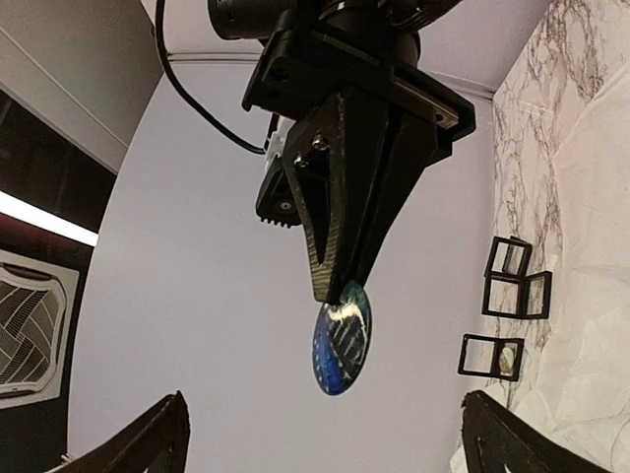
**Work out how far point x=49, y=325 is from the camera's viewpoint.
(1) 1095 millimeters (2) 3342 millimeters (3) 1589 millimeters (4) 2304 millimeters**
3

**Work out how far point x=605, y=288 is from the camera's viewpoint.
(1) 264 millimeters (2) 140 millimeters**
1

**Work out how far point x=408, y=370 is from the camera's viewpoint.
(1) 317 millimeters (2) 632 millimeters**
2

**Work out how far point x=105, y=345 is from the camera's viewpoint.
(1) 670 millimeters (2) 381 millimeters**
1

